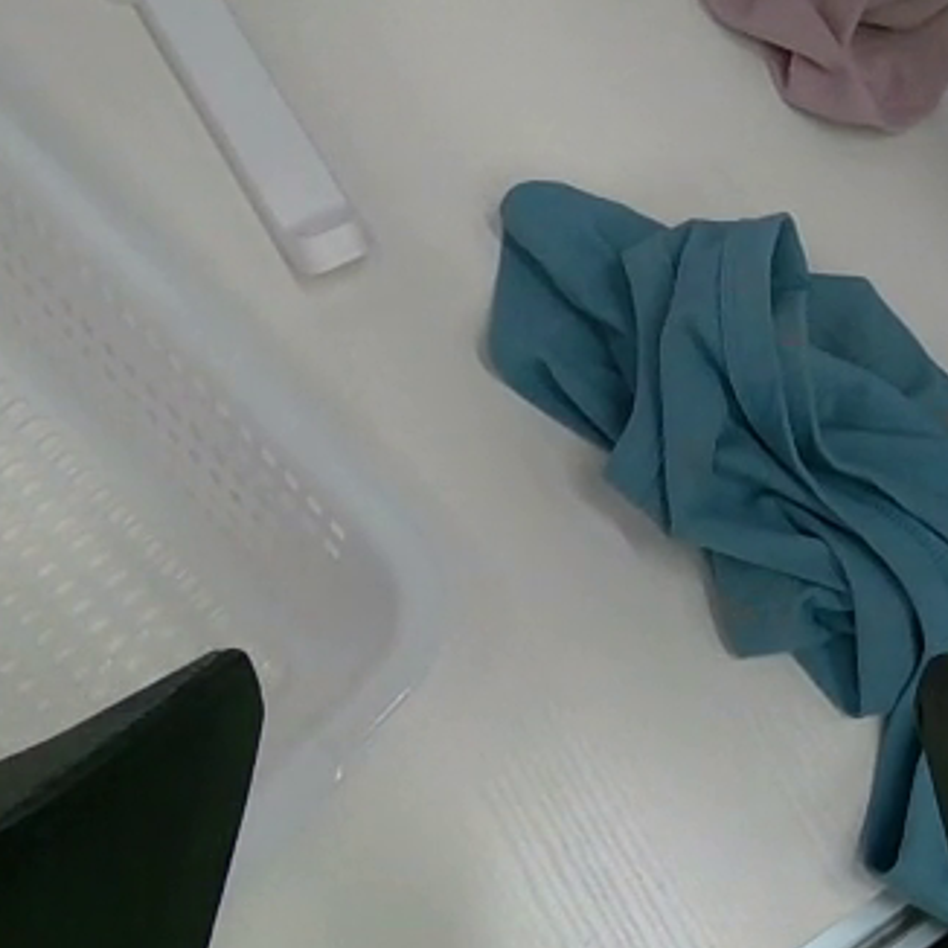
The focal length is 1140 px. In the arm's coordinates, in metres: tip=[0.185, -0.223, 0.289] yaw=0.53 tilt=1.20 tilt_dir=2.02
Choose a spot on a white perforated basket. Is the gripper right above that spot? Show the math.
White perforated basket: at (4, 472)
Going straight down, the gripper lands at: (458, 838)
Gap right in the picture ≈ -0.173 m
Gap up in the picture ≈ 0.126 m
Picture right, in the arm's axes = (cos(yaw), sin(yaw)) = (cos(0.53), sin(0.53)) = (0.863, 0.506)
Picture up, in the arm's axes = (-sin(yaw), cos(yaw)) = (-0.506, 0.863)
Move = gap right × picture right + gap up × picture up = -0.173 × (0.863, 0.506) + 0.126 × (-0.506, 0.863) = (-0.213, 0.021) m
Goal = tip + move = (0.185, -0.223) + (-0.213, 0.021) = (-0.028, -0.202) m
Length of the move = √((-0.213)² + 0.021²) = 0.214 m
Lined up (within 0.02 m)? 0.214 ≥ 0.02, so no
